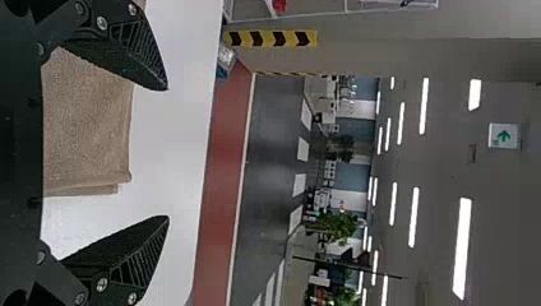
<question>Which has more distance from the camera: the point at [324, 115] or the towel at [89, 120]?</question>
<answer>Farther: the point at [324, 115]</answer>
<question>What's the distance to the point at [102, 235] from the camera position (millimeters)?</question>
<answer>Its depth is about 345 mm.</answer>
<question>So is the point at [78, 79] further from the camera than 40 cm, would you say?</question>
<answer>No</answer>
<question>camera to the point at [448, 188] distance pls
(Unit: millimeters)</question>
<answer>Roughly 4249 mm from the viewpoint.</answer>
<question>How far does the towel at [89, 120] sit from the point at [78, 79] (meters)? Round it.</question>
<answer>0.04 m or so.</answer>
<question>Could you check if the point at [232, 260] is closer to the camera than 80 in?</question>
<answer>No</answer>
